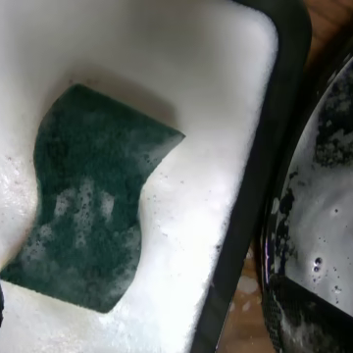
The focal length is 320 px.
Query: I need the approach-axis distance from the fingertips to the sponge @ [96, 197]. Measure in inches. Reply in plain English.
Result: 3.2 inches from the fingertips.
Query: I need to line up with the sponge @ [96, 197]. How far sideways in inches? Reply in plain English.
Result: Around 0.7 inches to the left.
